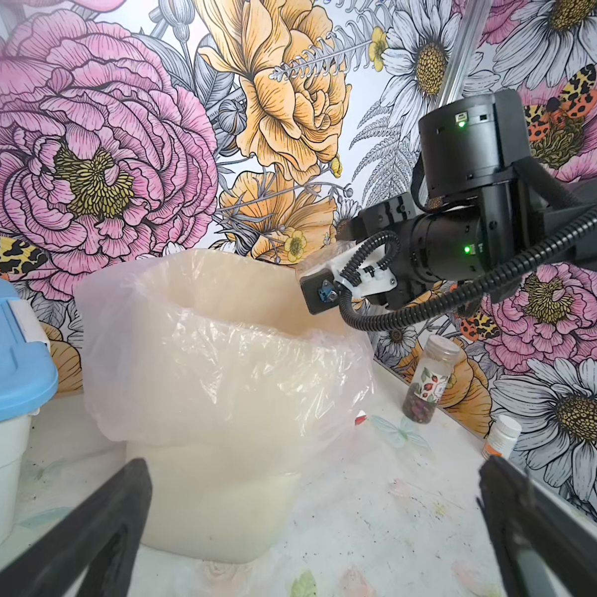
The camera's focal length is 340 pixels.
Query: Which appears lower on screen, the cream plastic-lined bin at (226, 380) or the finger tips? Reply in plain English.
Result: In the image, the finger tips appear lower than the cream plastic-lined bin at (226, 380).
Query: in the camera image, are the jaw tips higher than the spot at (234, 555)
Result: Yes.
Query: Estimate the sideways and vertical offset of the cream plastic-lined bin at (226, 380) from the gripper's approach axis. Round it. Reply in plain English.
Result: The sideways and vertical offset from the gripper's axis to the cream plastic-lined bin at (226, 380) is 7 centimetres to the left and 8 centimetres down.
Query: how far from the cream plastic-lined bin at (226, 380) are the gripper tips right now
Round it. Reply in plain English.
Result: The straight-line distance between the gripper tips and the cream plastic-lined bin at (226, 380) is 17 centimetres.
